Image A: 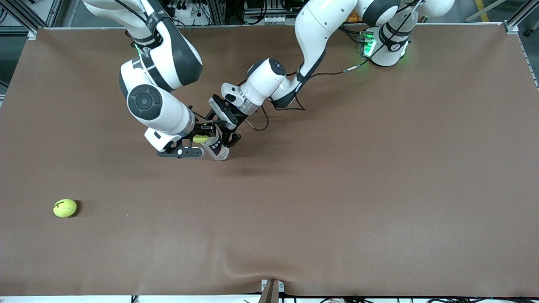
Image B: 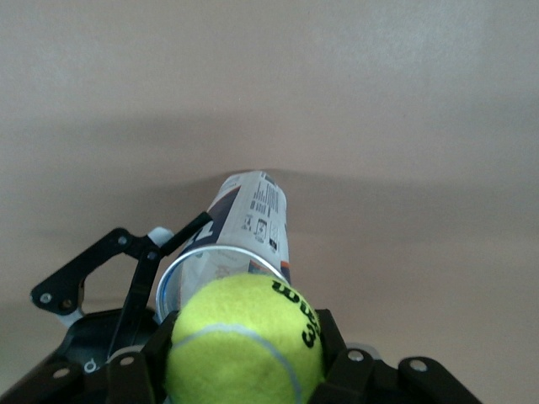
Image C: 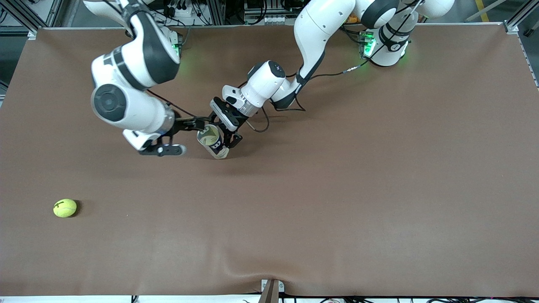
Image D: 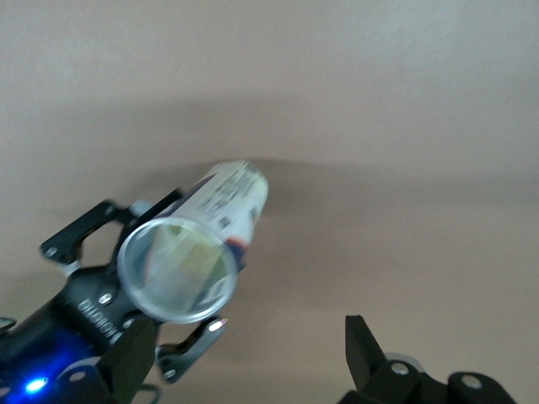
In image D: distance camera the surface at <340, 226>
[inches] 16.1
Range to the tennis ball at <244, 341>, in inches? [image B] 4.6
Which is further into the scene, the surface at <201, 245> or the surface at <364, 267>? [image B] surface at <364, 267>
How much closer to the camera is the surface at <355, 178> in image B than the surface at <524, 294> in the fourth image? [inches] 2.3
